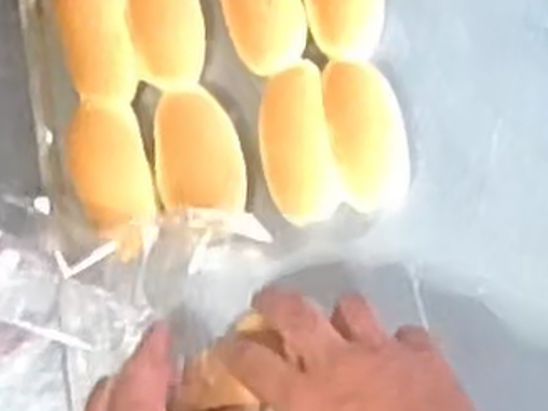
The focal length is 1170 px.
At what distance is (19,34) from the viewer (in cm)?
68.4

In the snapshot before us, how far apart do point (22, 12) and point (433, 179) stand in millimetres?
255

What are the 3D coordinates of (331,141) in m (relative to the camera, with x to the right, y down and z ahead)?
(0.031, -0.035, 0.637)

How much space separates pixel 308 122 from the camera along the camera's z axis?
63.7 centimetres

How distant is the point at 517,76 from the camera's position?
0.65 m

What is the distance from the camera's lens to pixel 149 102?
65.7 centimetres

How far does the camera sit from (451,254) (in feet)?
2.11

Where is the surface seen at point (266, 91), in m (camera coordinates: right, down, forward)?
(-0.004, -0.063, 0.644)

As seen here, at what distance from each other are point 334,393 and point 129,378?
107 millimetres

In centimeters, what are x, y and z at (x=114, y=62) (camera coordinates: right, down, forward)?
(-8.9, -8.0, 65.9)

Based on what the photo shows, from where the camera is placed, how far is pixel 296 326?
576 mm

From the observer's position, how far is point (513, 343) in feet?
2.10

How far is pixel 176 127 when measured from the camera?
2.124ft

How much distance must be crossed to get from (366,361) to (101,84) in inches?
9.00

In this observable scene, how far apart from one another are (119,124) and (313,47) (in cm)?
11.5

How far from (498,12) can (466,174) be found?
96mm

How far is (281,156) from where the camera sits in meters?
0.64
